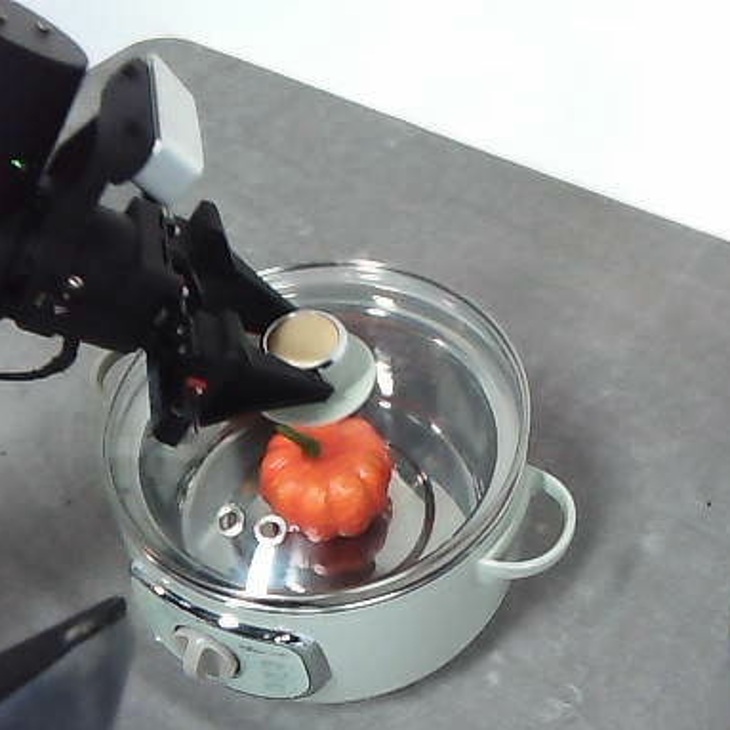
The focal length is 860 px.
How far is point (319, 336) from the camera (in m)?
0.450
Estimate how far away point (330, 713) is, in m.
0.526
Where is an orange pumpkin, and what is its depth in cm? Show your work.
Position in the image: (326, 475)
Edge pixels: (261, 489), (391, 471)
Size in pixels = √((391 − 261)² + (489 − 471)²) = 131 px
Real size ≈ 7.9 cm
Depth = focal length × real size / size in pixels = 860 × 7.9 / 131 = 51.9 cm
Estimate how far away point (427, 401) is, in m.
0.561
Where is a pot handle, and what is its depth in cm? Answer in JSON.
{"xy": [507, 570], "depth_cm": 45.1}
